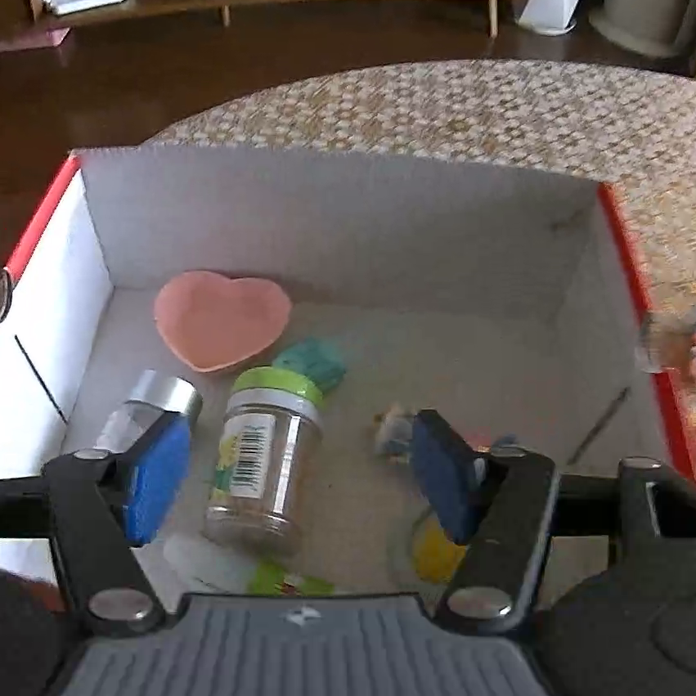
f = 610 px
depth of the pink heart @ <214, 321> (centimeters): 34.0
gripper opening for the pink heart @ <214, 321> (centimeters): 7.4
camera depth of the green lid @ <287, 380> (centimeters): 28.7
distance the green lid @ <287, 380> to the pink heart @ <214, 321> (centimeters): 7.2
